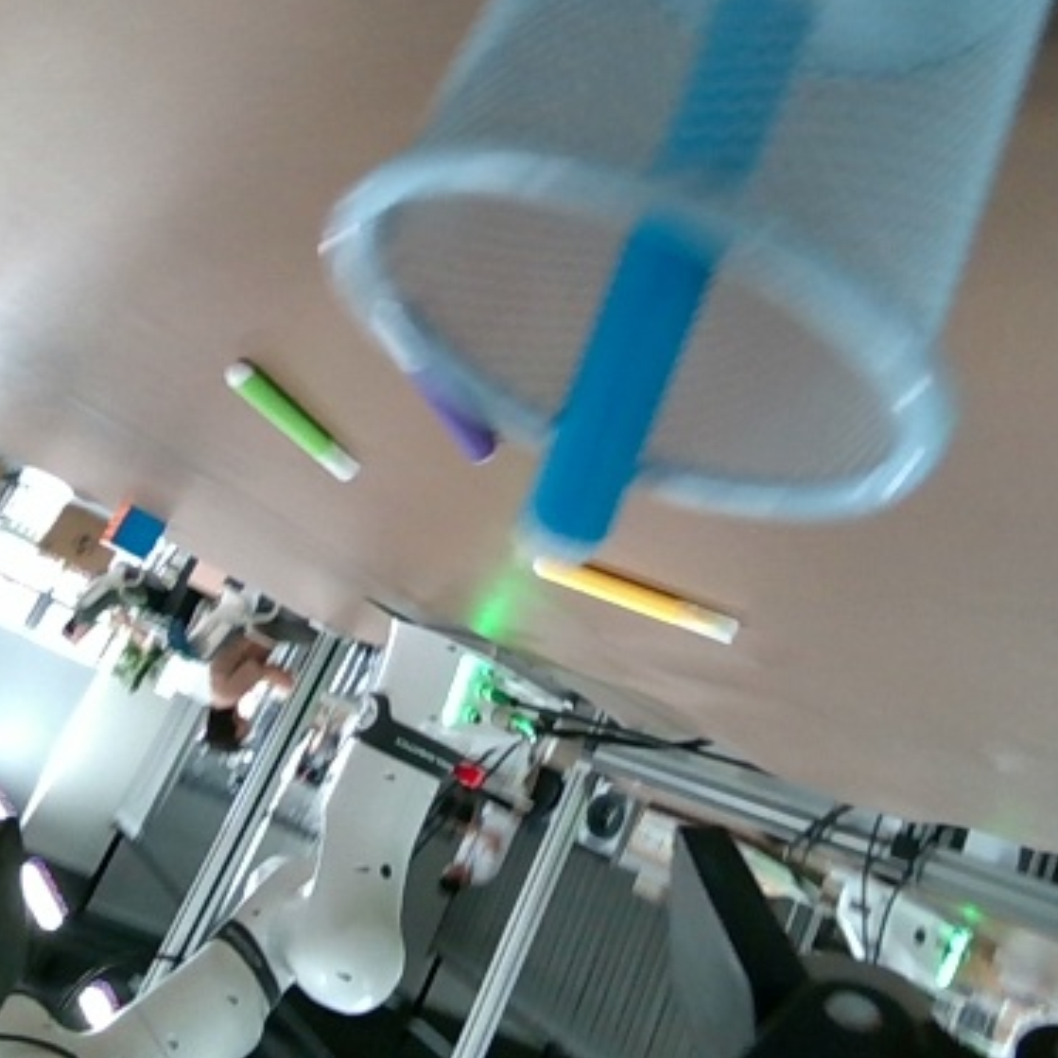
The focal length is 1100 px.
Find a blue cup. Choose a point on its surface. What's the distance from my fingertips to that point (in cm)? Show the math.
Where the fingertips would meet: pixel (360, 846), depth: about 16.4 cm
Blue cup: pixel (852, 18), depth: about 12.9 cm
Forward = object depth - fingertip depth = 12.9 - 16.4 = -3.5 cm
Right of the fingertips: about 6.1 cm
Down from the fingertips: about -11.1 cm
Distance = sqrt(forward^2 + right^2 + down^2) = sqrt((-3.5)^2 + 6.1^2 + (-11.1)^2) = 13.1 cm
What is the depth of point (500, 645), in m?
1.171
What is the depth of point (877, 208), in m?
0.123
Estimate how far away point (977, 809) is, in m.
0.835
